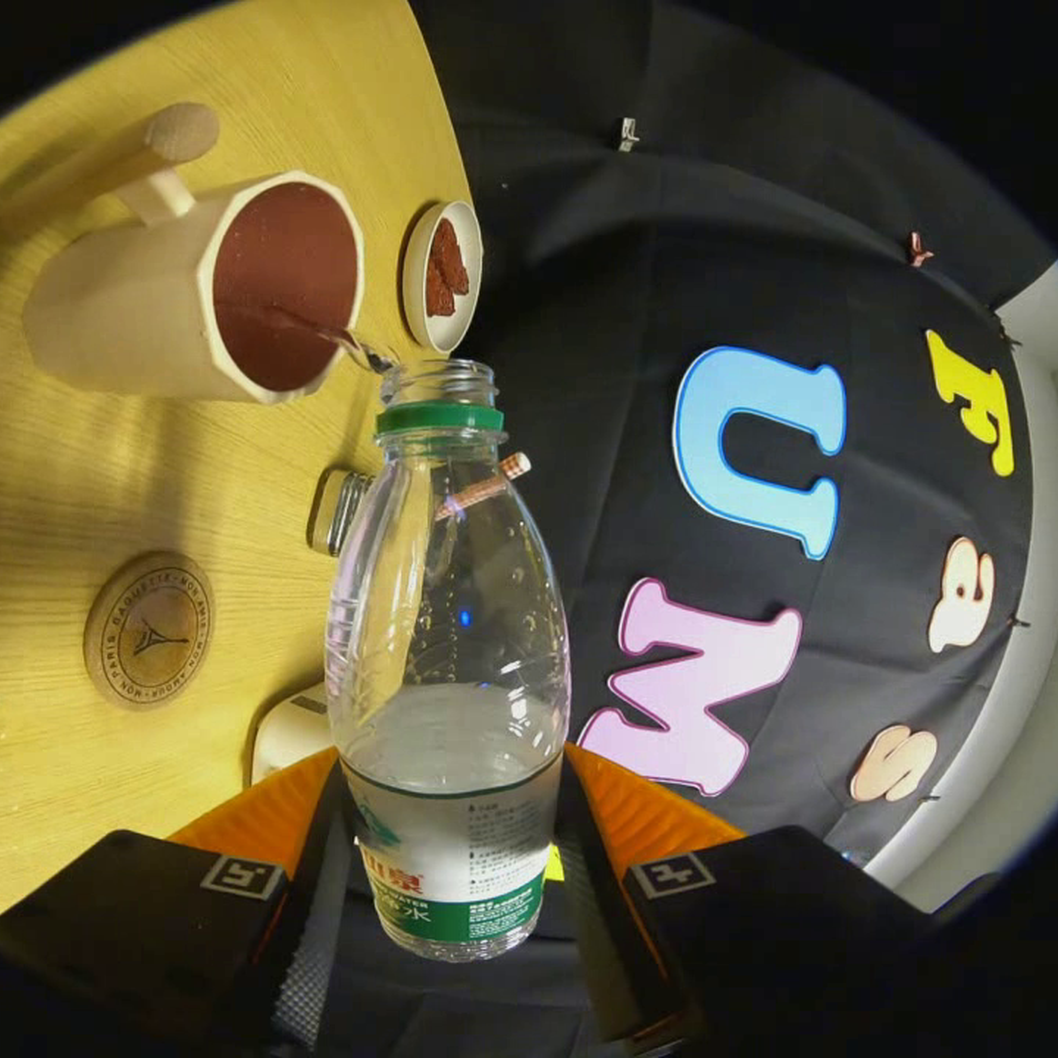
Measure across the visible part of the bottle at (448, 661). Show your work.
Actual size ≈ 5.6 cm
Opposite edges: (326, 661), (567, 661)
Size in pixels = 567 − 326 = 241 px
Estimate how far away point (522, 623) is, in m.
0.102
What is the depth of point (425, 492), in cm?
10.3
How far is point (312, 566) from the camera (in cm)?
40.1
